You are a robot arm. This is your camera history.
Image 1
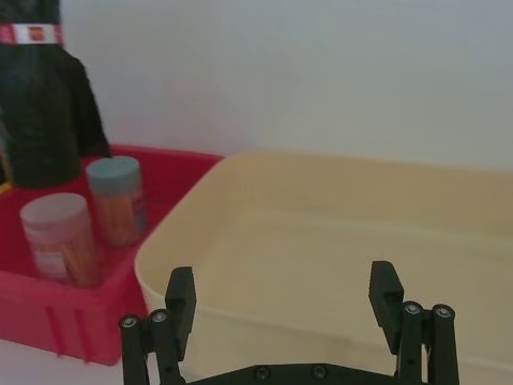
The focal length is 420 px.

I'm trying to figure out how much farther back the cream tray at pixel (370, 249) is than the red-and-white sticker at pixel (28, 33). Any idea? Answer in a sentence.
The cream tray at pixel (370, 249) sits 21.3 cm further back.
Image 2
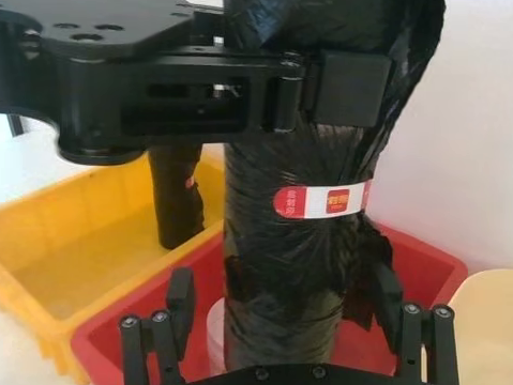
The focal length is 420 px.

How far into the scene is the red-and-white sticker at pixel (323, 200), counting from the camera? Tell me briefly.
Approximately 12.0 cm.
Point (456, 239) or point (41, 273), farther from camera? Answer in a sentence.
Point (41, 273), it's more distant.
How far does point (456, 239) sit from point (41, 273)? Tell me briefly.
roughly 38.1 cm
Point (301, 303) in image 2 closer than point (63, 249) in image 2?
yes
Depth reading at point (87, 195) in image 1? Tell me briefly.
About 49.0 cm from the camera.
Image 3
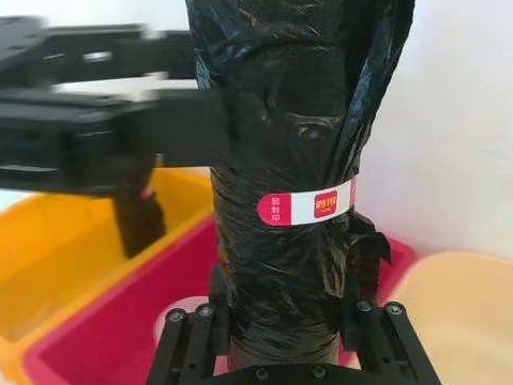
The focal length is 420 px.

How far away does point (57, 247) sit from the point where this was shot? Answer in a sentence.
That's 46.5 cm.
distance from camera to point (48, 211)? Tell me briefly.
Estimated at 44.6 cm.
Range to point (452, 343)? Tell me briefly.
Roughly 34.2 cm.
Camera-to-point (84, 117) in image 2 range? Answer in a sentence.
It's 8.1 cm away.
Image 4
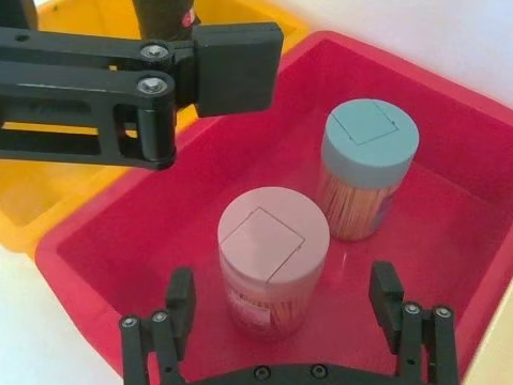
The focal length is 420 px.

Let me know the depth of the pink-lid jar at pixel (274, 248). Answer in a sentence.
That's 18.2 cm.
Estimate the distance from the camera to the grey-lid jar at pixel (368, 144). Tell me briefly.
Around 21.8 cm.
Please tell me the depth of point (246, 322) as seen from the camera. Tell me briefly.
Maybe 22.1 cm.
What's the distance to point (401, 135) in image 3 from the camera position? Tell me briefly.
32.4 cm, roughly.
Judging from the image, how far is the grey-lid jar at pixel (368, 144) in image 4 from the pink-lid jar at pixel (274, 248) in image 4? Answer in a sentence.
The distance is about 7.9 cm.
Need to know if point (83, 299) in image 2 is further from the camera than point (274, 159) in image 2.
yes
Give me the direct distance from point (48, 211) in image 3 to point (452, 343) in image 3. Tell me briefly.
Approximately 40.6 cm.
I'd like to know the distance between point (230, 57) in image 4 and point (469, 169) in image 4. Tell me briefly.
Best guess: 25.2 cm.
